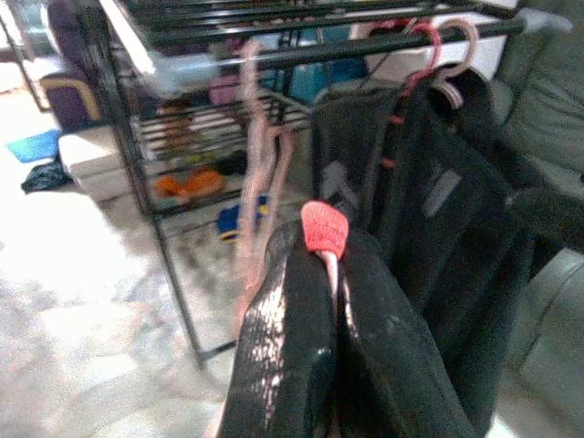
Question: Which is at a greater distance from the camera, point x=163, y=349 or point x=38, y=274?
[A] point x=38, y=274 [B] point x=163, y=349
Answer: A

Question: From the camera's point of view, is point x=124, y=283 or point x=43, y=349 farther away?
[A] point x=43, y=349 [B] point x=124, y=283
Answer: B

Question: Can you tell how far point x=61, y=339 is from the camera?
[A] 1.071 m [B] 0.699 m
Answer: A

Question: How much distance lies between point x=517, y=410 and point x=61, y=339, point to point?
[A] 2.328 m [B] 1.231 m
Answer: B

